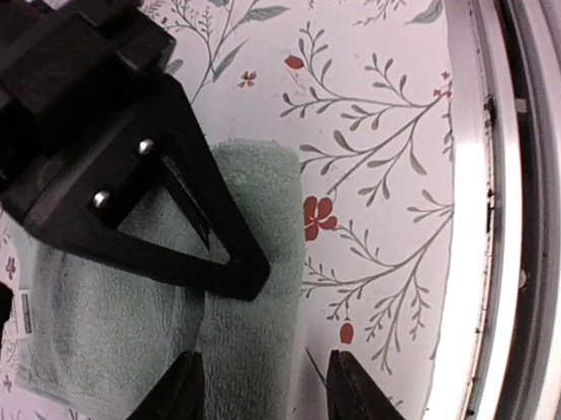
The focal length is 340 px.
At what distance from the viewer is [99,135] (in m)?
0.087

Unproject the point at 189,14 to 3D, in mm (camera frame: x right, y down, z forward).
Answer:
(-58, -127, 194)

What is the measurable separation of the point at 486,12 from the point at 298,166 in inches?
5.66

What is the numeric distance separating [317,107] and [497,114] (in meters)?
0.091

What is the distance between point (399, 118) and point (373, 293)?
74mm

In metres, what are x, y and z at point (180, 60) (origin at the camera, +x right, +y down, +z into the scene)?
(-0.059, -0.089, 0.186)

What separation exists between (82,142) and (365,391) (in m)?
0.099

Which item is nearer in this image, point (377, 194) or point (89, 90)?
point (89, 90)

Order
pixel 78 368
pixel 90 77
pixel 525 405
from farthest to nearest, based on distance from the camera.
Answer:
pixel 78 368 → pixel 525 405 → pixel 90 77

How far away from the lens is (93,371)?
14.5 cm

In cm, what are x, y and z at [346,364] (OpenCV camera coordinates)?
(1.8, 4.1, 8.5)

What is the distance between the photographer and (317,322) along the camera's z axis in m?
0.133

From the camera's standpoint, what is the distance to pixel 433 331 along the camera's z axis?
0.119 metres

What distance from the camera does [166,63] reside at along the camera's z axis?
0.096m

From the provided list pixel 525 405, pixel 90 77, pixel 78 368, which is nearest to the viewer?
pixel 90 77

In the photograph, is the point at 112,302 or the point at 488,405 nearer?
the point at 488,405

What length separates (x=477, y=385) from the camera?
122 millimetres

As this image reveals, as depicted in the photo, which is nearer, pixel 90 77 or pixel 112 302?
pixel 90 77

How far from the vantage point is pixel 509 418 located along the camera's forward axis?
11.0 centimetres

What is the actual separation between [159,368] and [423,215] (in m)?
0.130

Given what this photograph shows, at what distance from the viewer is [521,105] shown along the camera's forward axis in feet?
0.455

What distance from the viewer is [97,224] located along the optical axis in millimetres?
86

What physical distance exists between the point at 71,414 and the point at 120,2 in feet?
0.722
